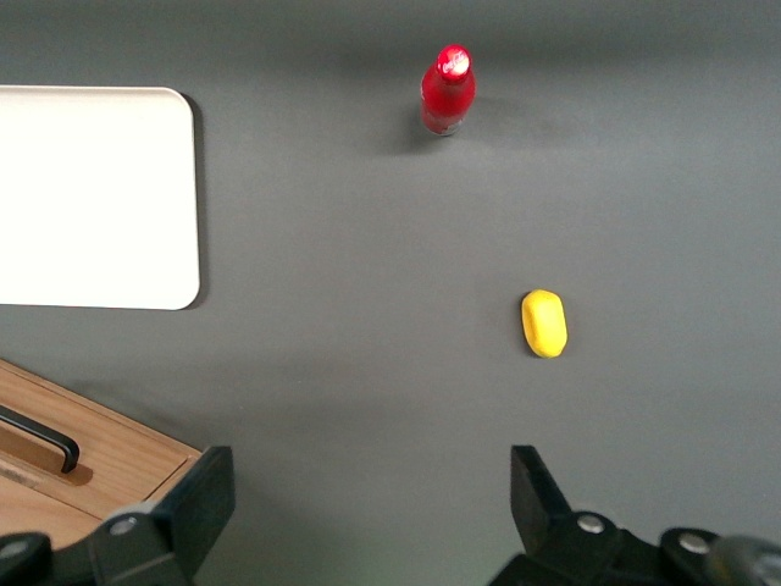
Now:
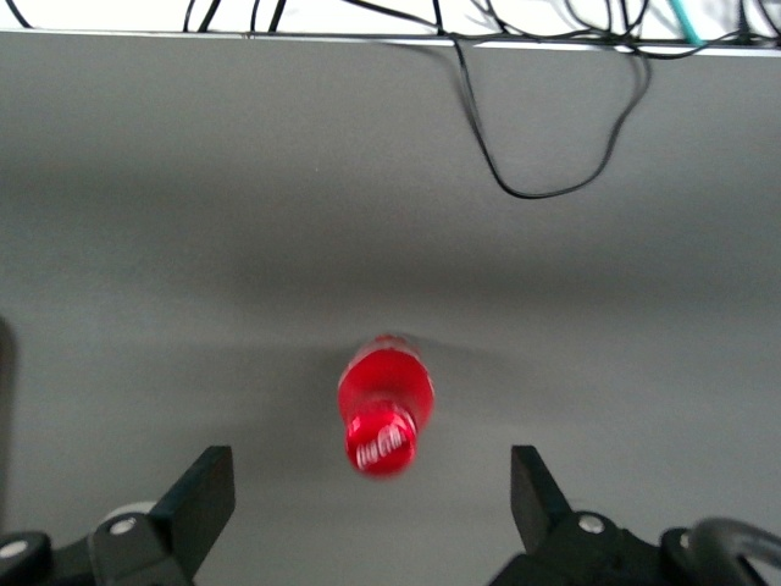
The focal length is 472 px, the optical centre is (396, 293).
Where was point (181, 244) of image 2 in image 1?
[301, 39]
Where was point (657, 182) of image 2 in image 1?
out of view
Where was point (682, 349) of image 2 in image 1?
[632, 91]
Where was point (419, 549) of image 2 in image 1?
[462, 229]
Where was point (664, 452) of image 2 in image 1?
[618, 161]
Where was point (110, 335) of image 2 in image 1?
[261, 102]
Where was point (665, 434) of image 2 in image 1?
[619, 149]
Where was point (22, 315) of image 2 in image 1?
[206, 93]
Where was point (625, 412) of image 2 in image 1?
[593, 135]
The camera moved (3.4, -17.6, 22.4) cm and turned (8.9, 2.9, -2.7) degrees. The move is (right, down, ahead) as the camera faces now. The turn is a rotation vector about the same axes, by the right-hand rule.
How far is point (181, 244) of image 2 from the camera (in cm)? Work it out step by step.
Match in image 1: (301, 39)
Lens distortion: small
Corrected for the turn = (301, 39) rotated by (-8.9, -2.9, 2.7) degrees = (293, 120)
Disparity in y = 120 - 244 = -124 px
Pixels from centre = 120 - 293 = -173 px
Depth = (focal length * move down - pixels from centre * move ahead) / disparity = (472 * (-17.6) - (-173) * 22.4) / (-124) = (-8307.2 - (-3875.2)) / (-124) = -4432 / (-124) = 35.7 cm
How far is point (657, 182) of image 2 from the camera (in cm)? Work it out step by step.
Match in image 1: out of view, so can't triangulate
Depth: about 35.7 cm
